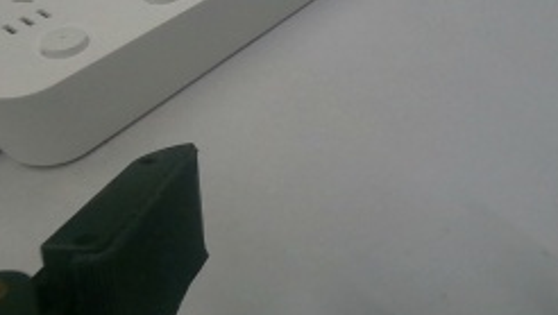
Operator: How far into the scene is point (248, 304), counting from the camera in cm?
Robot: By my estimate, point (248, 304) is 13.8 cm from the camera.
Operator: Give me the depth of point (37, 209). (Unit: cm)
Robot: Looking through the camera, point (37, 209) is about 16.4 cm away.
Operator: camera-to-point (370, 21) minus camera-to-point (314, 109) in cm?
Robot: In this image, point (370, 21) is behind point (314, 109) by roughly 3.9 cm.
Operator: Given 10 cm, is point (282, 132) nearer the camera than that?
Robot: No
Operator: Estimate, in the real 3D scene, the distance from point (44, 209) to point (248, 304). (Unit: cm)
Robot: The distance separating point (44, 209) and point (248, 304) is roughly 7.4 cm.
